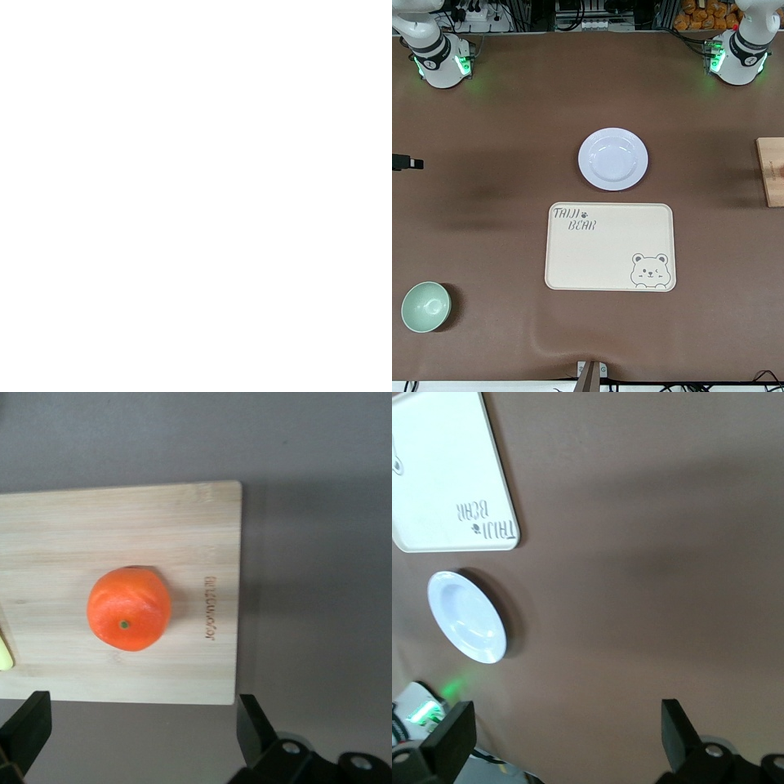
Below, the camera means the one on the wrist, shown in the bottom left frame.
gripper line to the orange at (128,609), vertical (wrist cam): up: 1.6 in
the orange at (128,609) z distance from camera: 10.2 in
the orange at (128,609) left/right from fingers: left: 0.7 in
